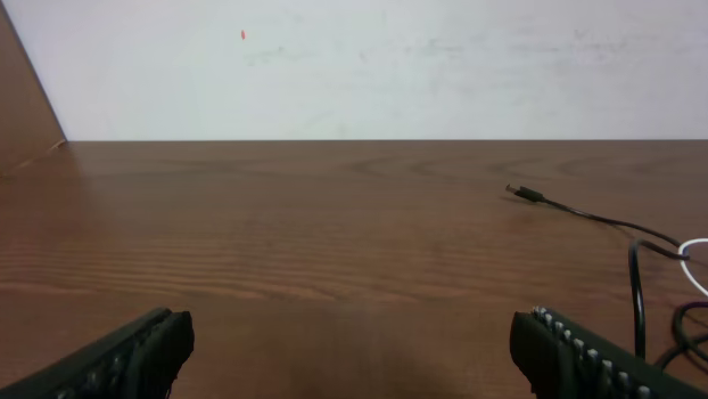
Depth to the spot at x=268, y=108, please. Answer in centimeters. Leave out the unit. 60.4
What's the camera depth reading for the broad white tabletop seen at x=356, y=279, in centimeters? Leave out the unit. not visible
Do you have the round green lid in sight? no
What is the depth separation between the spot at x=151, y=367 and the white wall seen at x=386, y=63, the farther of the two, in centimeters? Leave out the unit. 46.9
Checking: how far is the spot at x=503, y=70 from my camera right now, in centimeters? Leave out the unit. 54.8
